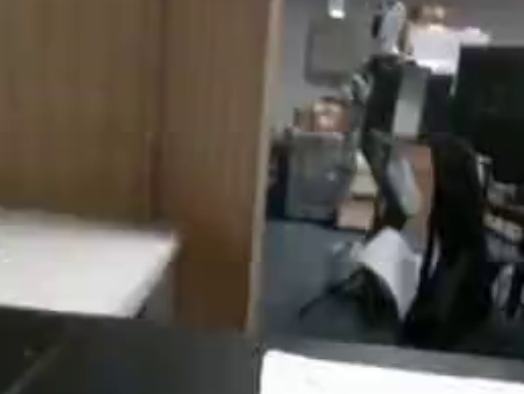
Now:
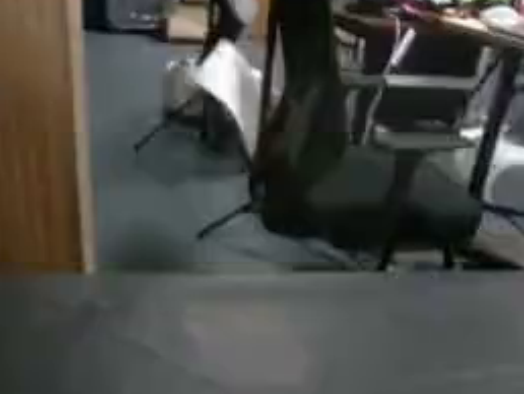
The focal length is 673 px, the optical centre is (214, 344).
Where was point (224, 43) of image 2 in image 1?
[388, 230]
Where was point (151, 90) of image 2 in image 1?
[317, 267]
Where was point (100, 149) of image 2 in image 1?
[265, 312]
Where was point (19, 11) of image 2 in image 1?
[221, 172]
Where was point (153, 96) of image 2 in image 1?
[318, 273]
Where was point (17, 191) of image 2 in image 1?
[196, 310]
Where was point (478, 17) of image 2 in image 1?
out of view
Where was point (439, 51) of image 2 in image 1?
out of view
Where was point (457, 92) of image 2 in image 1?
out of view
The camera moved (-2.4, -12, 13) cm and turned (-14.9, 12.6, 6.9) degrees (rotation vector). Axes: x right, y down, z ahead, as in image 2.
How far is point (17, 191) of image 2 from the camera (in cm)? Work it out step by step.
Match in image 1: (196, 310)
Lens distortion: small
With the camera's turn undone = (196, 310) rotated by (14.9, -12.6, -6.9) degrees = (24, 136)
Disparity in y = 136 - 191 = -55 px
Pixels from centre = 136 - 344 = -208 px
Depth = (focal length × move down - pixels from centre × move ahead) / disparity = (673 × (-12) - (-208) × 13) / (-55) = (-8076 - (-2704)) / (-55) = -5372 / (-55) = 97.7 cm
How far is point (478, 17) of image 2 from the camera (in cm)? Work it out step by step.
Match in image 1: out of view, so can't triangulate
Depth by eye ≈ 190.7 cm
